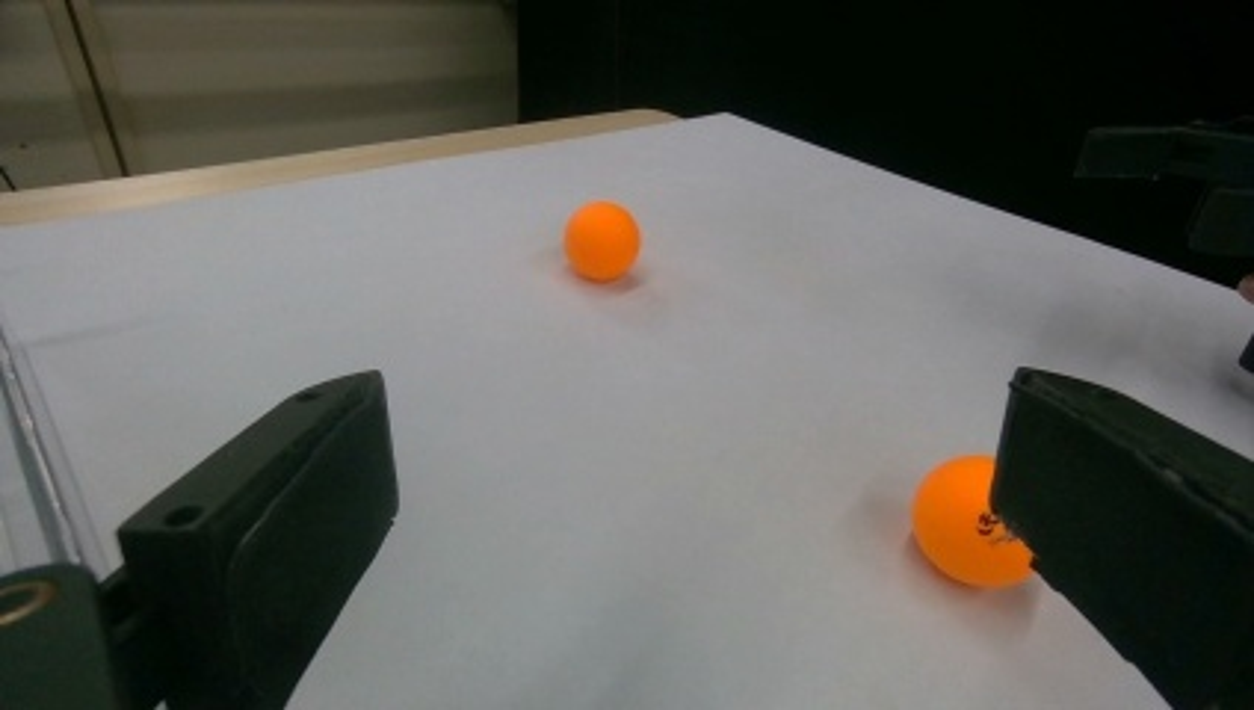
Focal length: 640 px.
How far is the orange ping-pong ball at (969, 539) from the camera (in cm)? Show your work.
True span ≈ 3.7 cm
Edges: (940, 467), (989, 588)
Apparent span = sqrt((989 - 940)^2 + (588 - 467)^2) = 131 px
Distance = focal length * true span / apparent span = 640 * 3.7 / 131 = 18.1 cm
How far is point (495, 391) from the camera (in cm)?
25.4
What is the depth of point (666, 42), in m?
1.199
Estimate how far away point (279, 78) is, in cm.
132.9
